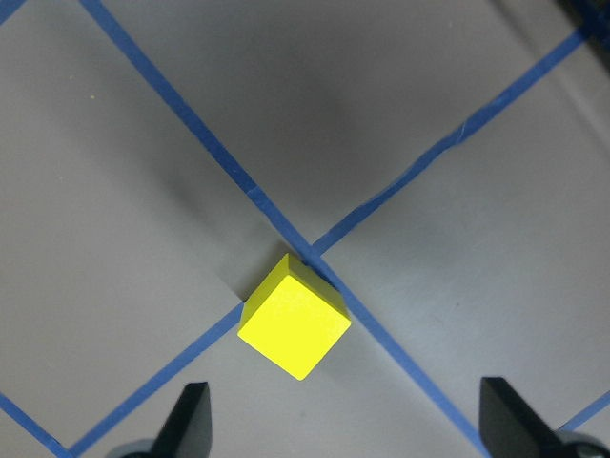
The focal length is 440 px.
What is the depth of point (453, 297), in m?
0.316
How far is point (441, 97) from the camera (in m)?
0.290
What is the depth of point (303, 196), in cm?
29.7
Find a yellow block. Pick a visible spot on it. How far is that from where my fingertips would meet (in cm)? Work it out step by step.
Where the fingertips would meet: pixel (341, 389), depth ≈ 16.0 cm
Yellow block: pixel (295, 317), depth ≈ 25.9 cm
Forward = object depth − fingertip depth = 25.9 − 16.0 = 9.9 cm
Right of the fingertips ≈ -2.0 cm
Down from the fingertips ≈ -0.6 cm
Straight-line distance = √(forward² + right² + down²) = √(9.9² + (-2.0)² + (-0.6)²) = 10.1 cm
